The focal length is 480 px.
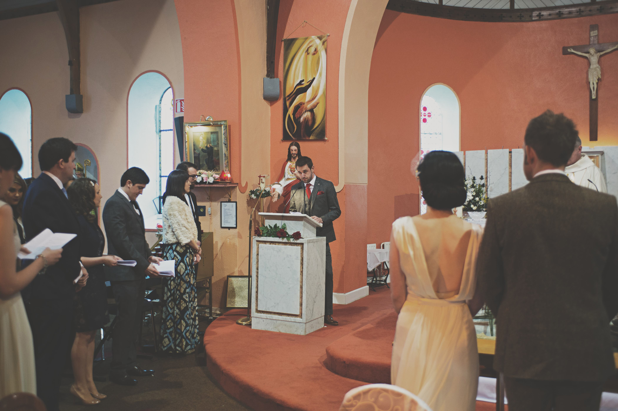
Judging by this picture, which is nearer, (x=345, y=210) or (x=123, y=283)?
(x=123, y=283)

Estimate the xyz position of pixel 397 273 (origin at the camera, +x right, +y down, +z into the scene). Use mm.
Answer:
(382, 295, 2064)

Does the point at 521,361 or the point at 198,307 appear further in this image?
the point at 198,307

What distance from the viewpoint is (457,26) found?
31.1 feet

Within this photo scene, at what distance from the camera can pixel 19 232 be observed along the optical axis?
10.2 feet

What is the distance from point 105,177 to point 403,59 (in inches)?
237

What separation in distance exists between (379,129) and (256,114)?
2.99 metres

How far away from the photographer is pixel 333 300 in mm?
6539

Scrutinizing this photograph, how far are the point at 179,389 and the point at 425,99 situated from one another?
7.81m

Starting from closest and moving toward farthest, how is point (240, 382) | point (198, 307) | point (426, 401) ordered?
point (426, 401) < point (240, 382) < point (198, 307)

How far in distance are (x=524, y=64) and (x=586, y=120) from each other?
1604mm

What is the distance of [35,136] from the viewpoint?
9.09 meters

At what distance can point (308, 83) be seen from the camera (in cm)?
678

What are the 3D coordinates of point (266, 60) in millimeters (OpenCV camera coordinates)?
(-617, -2109, 6949)

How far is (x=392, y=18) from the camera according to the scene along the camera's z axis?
29.6ft

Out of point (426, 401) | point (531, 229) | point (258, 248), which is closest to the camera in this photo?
point (531, 229)

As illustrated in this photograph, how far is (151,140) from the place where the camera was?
29.3ft

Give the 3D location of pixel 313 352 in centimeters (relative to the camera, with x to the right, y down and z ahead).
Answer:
(4, 136, 442)

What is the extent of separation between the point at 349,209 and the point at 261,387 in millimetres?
3549

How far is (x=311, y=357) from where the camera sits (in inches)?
168

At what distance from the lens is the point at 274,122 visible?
7.02m

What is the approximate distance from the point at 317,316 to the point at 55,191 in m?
3.03

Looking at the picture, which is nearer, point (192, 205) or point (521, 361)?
point (521, 361)
